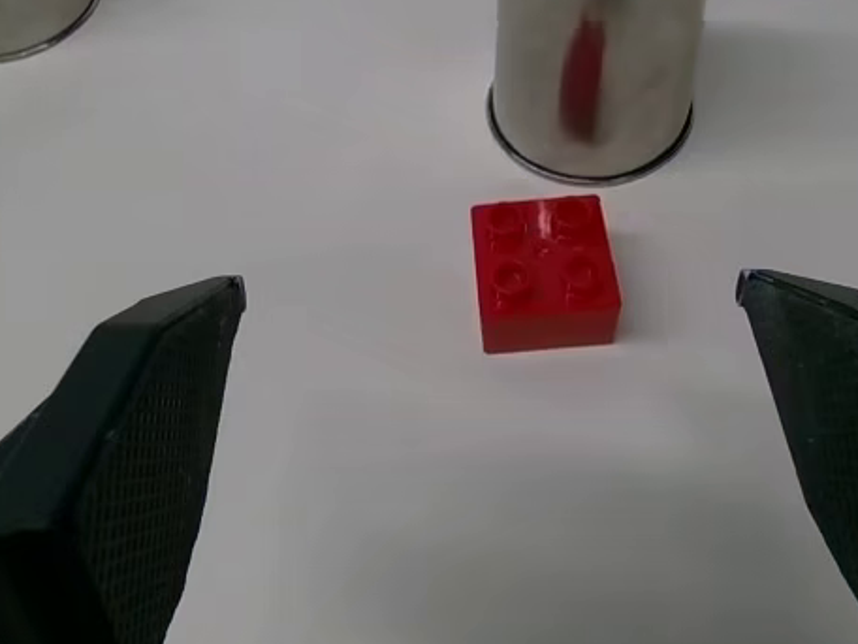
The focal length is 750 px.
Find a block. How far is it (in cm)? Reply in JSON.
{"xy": [544, 275], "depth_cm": 17.0}
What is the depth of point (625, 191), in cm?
20.5
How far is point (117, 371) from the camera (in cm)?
6.9
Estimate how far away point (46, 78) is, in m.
0.26
